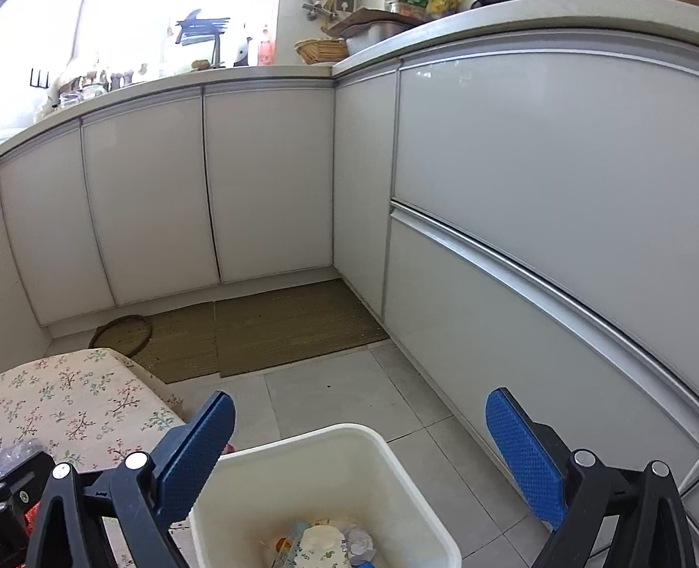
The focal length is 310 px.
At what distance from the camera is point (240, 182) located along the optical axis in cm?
87.8

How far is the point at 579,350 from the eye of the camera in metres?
0.290

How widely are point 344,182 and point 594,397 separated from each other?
2.707 feet

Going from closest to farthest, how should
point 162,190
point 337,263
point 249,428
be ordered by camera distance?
1. point 249,428
2. point 162,190
3. point 337,263

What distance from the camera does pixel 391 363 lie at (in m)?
0.803

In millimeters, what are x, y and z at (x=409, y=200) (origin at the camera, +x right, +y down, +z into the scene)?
(118, -168, 603)

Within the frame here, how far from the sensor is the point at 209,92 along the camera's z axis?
0.712 metres

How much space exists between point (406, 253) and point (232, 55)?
115.9 centimetres

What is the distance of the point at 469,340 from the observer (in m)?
0.493

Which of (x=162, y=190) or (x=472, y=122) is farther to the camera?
(x=162, y=190)

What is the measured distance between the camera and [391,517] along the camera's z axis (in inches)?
11.76

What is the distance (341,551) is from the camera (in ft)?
0.995

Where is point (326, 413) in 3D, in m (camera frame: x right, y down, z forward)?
(-0.053, 0.286, 0.655)

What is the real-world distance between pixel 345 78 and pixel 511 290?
0.746m

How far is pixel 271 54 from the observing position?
1139mm

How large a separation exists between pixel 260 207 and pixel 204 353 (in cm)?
47.3

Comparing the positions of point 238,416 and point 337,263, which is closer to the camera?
point 238,416

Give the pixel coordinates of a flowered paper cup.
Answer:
(321, 556)
